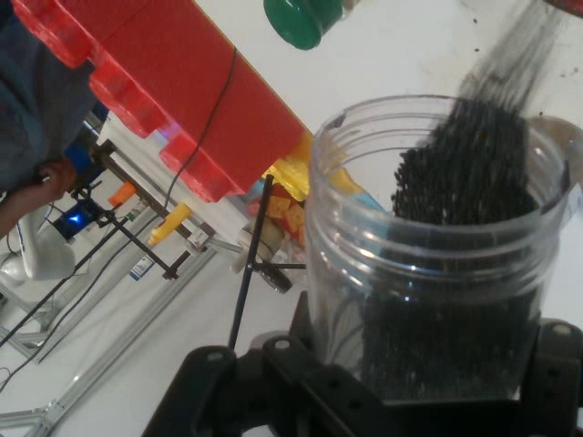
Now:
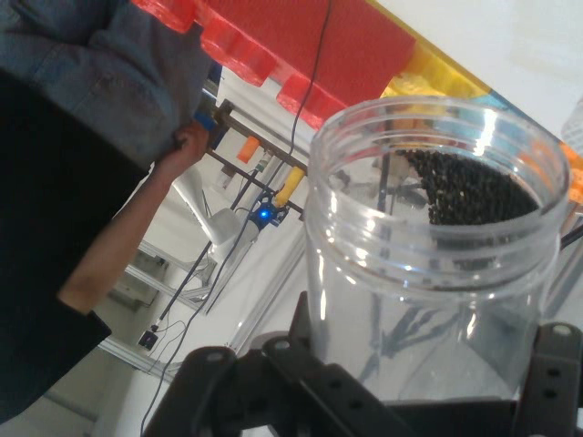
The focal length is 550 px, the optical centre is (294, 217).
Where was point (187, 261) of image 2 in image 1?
[29, 301]
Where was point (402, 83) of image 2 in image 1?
[286, 165]
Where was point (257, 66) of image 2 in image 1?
[144, 118]
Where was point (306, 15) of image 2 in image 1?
[204, 81]
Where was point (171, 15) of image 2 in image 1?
[63, 47]
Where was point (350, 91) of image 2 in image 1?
[234, 163]
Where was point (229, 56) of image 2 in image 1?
[116, 102]
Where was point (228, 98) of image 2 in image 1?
[111, 139]
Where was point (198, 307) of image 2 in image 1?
[30, 354]
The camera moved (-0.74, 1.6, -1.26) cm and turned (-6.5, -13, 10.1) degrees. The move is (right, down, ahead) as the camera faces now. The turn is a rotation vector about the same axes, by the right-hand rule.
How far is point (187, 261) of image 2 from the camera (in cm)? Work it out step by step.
In image 1: (29, 301)
Lens distortion: small
With the camera's turn undone = (29, 301) rotated by (6.5, 13, -10.1) degrees = (183, 265)
Disparity in x = 183 - 187 = -4 px, too small to triangulate
Estimated depth ≈ 423.3 cm
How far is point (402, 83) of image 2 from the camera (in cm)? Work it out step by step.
In image 1: (286, 165)
Lens distortion: small
With the camera's turn undone = (286, 165) rotated by (6.5, 13, -10.1) degrees = (398, 90)
Disparity in y = 90 - 83 = 7 px, too small to triangulate
Estimated depth ≈ 95.8 cm
